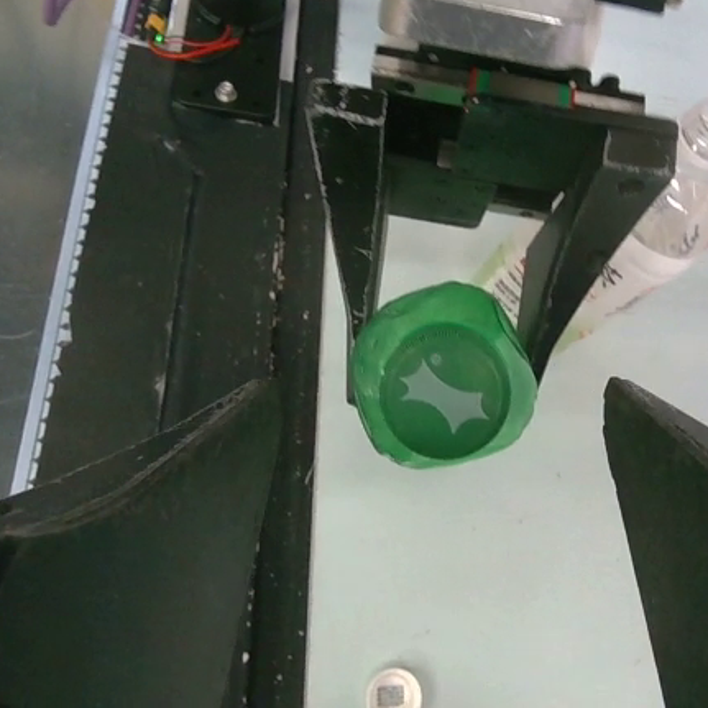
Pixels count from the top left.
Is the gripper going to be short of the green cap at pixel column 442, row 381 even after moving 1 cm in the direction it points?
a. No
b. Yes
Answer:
b.
